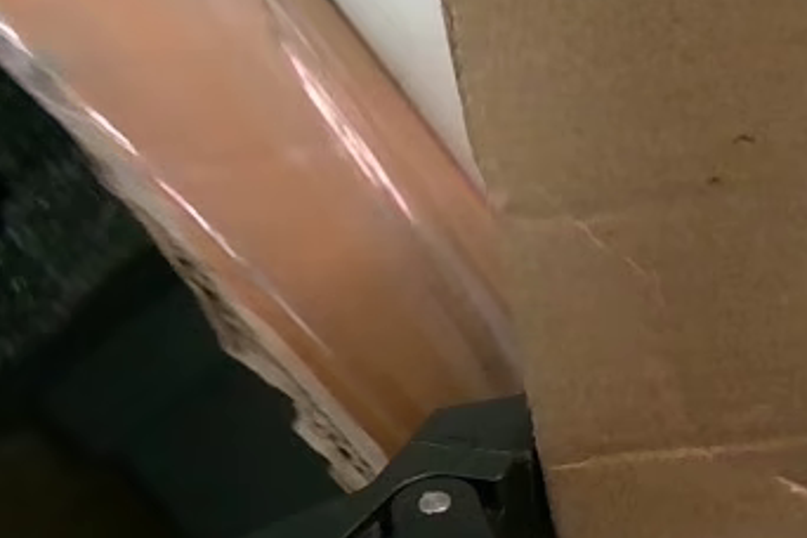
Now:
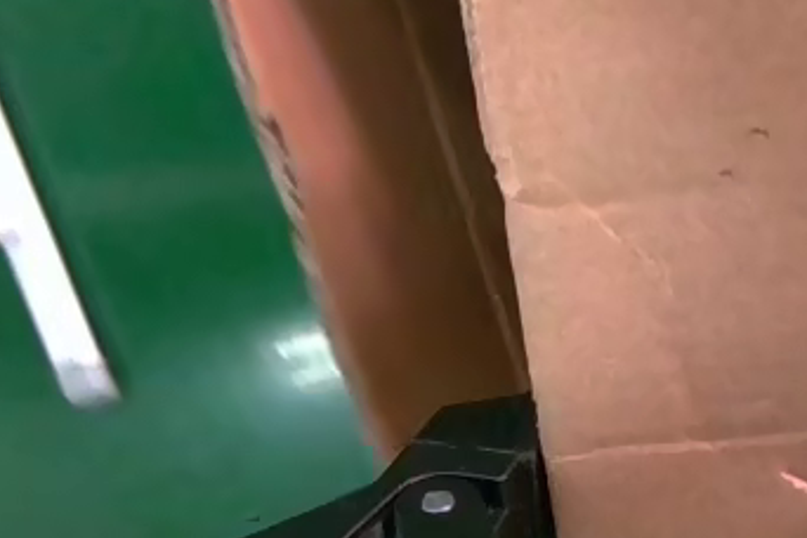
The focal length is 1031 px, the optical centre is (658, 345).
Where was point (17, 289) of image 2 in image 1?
out of view
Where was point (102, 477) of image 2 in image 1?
out of view
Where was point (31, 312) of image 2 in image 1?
out of view
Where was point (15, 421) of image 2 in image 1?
out of view
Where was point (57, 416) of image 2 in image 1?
out of view
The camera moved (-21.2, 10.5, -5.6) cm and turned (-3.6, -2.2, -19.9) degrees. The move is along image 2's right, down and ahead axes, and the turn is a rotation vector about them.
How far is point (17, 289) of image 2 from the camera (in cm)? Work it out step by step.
In image 1: out of view, so can't triangulate
Estimated depth: about 61.1 cm
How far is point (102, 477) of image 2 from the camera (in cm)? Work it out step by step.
In image 1: out of view, so can't triangulate
Estimated depth: about 64.7 cm
